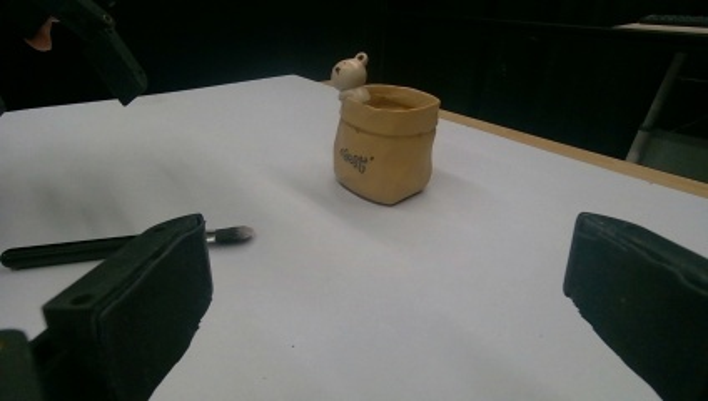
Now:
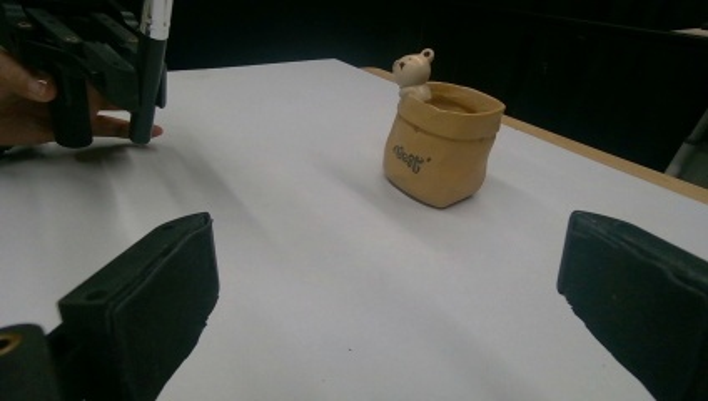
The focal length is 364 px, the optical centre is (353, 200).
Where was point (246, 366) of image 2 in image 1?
[184, 375]
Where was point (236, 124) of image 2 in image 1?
[189, 143]
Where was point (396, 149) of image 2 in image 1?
[342, 152]
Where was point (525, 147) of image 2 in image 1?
[476, 142]
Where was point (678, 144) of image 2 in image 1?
[635, 132]
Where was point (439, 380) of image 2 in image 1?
[381, 368]
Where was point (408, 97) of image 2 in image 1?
[346, 100]
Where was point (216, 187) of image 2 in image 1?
[164, 205]
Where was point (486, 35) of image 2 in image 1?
[445, 43]
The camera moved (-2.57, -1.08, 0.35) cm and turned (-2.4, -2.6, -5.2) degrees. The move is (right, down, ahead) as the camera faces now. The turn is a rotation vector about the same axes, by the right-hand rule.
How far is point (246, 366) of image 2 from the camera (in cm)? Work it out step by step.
In image 1: (184, 375)
Lens distortion: small
With the camera's turn undone = (184, 375) rotated by (2.4, 2.6, 5.2) degrees = (193, 339)
Disparity in x = 193 − 246 = -53 px
Pixels from centre = 193 − 353 = -160 px
Depth = (focal length × move right − pixels from centre × move ahead) / disparity = (364 × (-2.57) − (-160) × 0.35) / (-53) = (-935.48 − (-56)) / (-53) = -879.48 / (-53) = 16.6 cm
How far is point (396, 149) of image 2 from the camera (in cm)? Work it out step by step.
In image 1: (342, 152)
Lens distortion: small
With the camera's turn undone = (342, 152) rotated by (2.4, 2.6, 5.2) degrees = (364, 136)
Disparity in x = 364 − 396 = -32 px
Pixels from centre = 364 − 353 = 11 px
Depth = (focal length × move right − pixels from centre × move ahead) / disparity = (364 × (-2.57) − 11 × 0.35) / (-32) = (-935.48 − 3.85) / (-32) = -939.33 / (-32) = 29.4 cm
